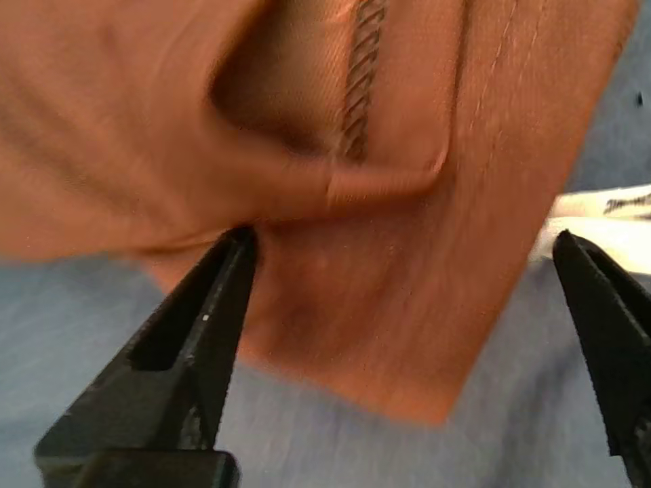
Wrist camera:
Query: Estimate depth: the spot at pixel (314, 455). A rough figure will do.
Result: That's 15 cm.
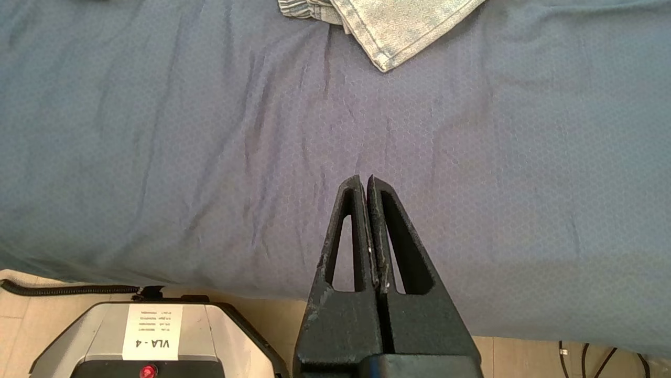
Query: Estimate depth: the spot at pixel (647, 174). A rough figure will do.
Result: That's 29 cm.
